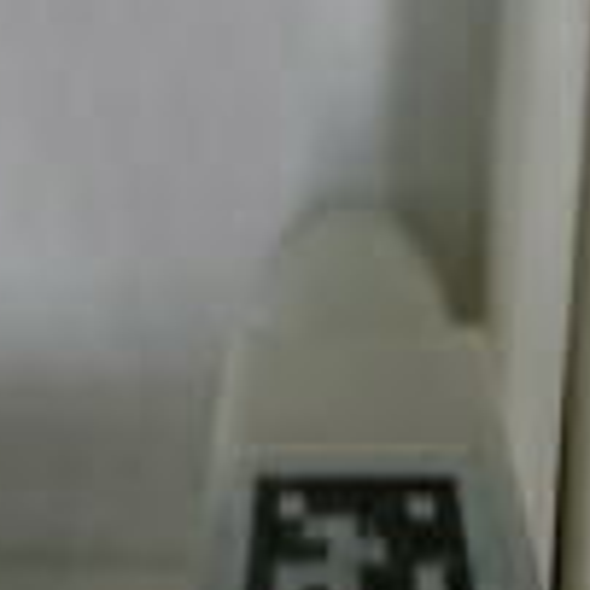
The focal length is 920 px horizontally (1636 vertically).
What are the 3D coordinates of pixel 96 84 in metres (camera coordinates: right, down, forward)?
(-0.029, -0.017, 0.136)

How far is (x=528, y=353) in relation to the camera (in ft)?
0.38

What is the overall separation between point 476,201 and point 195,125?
0.138ft

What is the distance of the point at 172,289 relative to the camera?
0.14 meters

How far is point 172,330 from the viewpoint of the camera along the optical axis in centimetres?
14.4

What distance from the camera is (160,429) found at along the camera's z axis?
14.7cm

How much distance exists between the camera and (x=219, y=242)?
0.14 m

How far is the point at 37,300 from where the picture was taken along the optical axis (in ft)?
0.47

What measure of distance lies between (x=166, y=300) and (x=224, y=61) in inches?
0.92

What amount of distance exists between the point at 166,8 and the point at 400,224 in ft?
0.13

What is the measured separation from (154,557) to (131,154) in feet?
0.13

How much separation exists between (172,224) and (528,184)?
0.183 ft

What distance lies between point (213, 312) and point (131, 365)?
14 mm

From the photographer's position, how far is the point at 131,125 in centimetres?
13.8

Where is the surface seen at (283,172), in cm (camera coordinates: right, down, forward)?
(-0.2, -1.0, 13.8)

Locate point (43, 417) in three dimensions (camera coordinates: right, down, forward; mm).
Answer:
(-40, 11, 148)

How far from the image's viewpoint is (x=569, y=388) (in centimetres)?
11.9

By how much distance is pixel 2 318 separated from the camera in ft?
0.47
